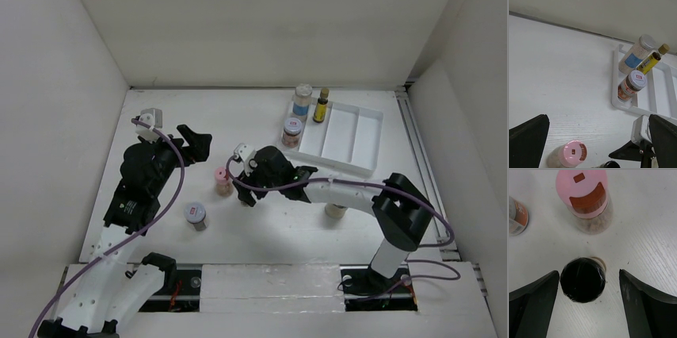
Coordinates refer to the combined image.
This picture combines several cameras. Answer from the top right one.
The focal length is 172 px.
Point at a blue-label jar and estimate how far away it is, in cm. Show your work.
Pixel: (638, 53)
Opposite edges: (620, 70), (652, 38)
Size in pixels = √((652 - 620)² + (70 - 38)²) = 45 px
True size ≈ 15.3 cm
Depth = focal length × true size / size in pixels = 172 × 15.3 / 45 = 58.5 cm
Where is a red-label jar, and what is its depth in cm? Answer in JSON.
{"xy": [631, 84], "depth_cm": 50.5}
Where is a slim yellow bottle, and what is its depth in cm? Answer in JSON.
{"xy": [652, 62], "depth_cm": 60.4}
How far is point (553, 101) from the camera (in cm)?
45.6
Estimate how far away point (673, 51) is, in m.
0.921
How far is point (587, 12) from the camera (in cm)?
59.1
